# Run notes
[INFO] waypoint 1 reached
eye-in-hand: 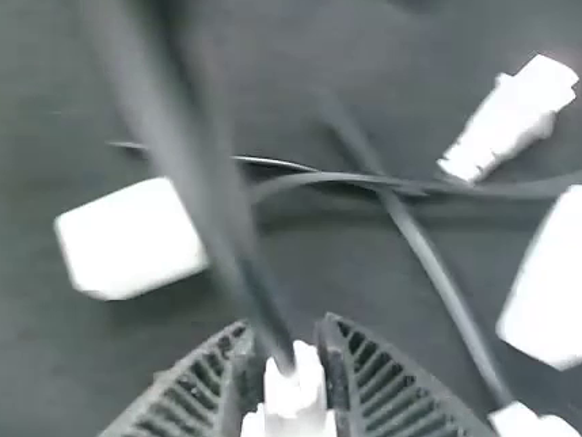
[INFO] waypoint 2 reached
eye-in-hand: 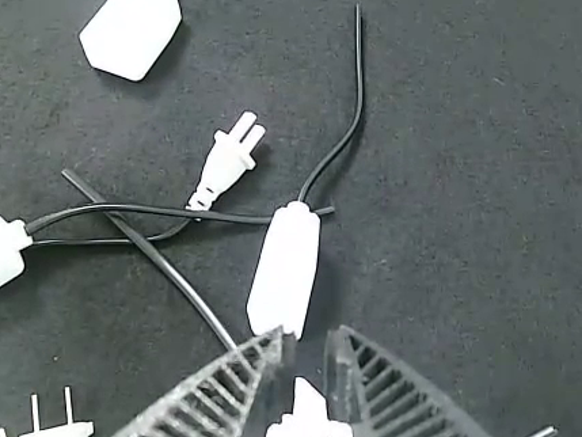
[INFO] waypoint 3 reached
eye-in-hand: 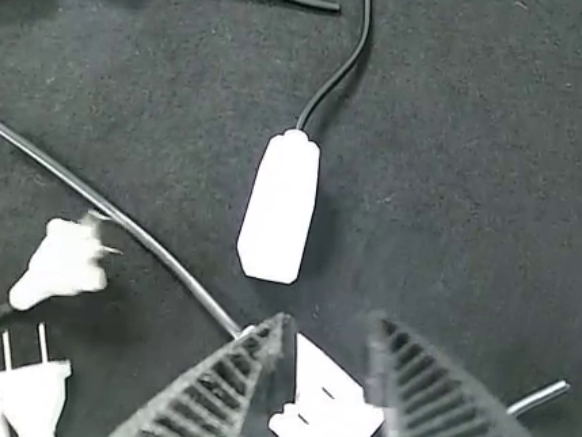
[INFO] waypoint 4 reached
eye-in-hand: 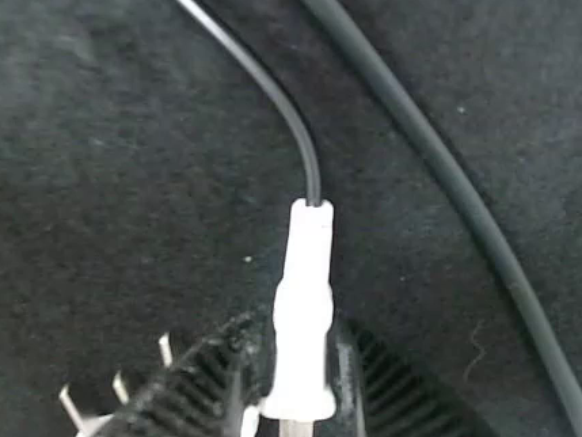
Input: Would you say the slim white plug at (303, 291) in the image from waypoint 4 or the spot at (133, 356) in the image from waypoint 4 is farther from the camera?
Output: The spot at (133, 356) in the image from waypoint 4
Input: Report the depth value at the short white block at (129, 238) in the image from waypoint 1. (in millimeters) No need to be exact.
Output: 208 millimeters
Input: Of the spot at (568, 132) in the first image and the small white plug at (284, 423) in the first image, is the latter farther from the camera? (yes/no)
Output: No
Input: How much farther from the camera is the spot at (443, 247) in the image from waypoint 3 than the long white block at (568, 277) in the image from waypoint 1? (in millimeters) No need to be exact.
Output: 50 millimeters
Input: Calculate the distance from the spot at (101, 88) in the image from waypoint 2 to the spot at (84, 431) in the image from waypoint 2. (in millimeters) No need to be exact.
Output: 162 millimeters
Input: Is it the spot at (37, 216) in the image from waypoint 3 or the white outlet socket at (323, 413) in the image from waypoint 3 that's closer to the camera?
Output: The white outlet socket at (323, 413) in the image from waypoint 3
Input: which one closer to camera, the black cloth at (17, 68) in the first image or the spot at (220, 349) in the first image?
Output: The spot at (220, 349) in the first image
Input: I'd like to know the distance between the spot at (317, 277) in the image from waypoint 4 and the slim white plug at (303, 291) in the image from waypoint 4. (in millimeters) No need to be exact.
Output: 4 millimeters
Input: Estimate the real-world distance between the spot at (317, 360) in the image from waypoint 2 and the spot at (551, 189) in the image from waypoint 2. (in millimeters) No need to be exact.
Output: 130 millimeters
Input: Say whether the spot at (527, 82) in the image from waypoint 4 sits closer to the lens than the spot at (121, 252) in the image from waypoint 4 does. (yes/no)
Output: Yes
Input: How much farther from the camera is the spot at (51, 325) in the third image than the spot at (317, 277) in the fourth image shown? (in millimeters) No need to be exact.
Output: 115 millimeters
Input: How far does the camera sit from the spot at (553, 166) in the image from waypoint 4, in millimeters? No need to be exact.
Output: 114 millimeters
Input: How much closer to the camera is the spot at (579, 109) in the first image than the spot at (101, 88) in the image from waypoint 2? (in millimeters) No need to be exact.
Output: 82 millimeters
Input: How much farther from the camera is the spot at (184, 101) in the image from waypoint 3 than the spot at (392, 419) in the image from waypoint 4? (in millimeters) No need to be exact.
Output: 166 millimeters
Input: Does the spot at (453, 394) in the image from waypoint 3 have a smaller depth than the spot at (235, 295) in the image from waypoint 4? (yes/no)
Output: Yes
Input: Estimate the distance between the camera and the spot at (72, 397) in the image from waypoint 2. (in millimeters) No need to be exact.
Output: 250 millimeters
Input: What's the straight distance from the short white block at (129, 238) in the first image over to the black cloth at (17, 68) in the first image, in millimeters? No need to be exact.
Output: 102 millimeters
